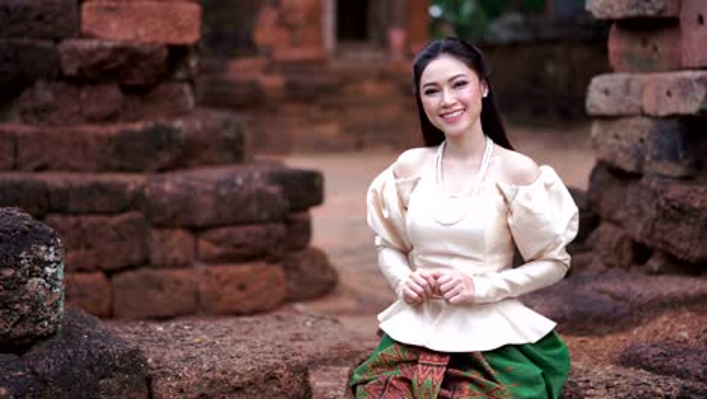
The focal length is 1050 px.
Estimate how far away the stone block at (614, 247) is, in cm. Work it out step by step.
Edges: (588, 244), (634, 244)
True size ≈ 23.7 cm
Apparent size = 634 - 588 = 46 px
Distance = focal length · true size / apparent size = 1050 · 23.7 / 46 = 541.0 cm
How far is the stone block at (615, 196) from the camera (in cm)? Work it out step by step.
Edges: (618, 169), (602, 219)
True size ≈ 27.8 cm
Apparent size = √((618 - 602)² + (219 - 169)²) = 52 px
Distance = focal length · true size / apparent size = 1050 · 27.8 / 52 = 561.3 cm
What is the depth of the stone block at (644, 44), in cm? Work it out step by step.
Edges: (607, 47), (680, 47)
True size ≈ 36.7 cm
Apparent size = 680 - 607 = 73 px
Distance = focal length · true size / apparent size = 1050 · 36.7 / 73 = 527.9 cm
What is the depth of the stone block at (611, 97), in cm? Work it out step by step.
Edges: (586, 95), (641, 95)
True size ≈ 28.8 cm
Apparent size = 641 - 586 = 55 px
Distance = focal length · true size / apparent size = 1050 · 28.8 / 55 = 549.8 cm
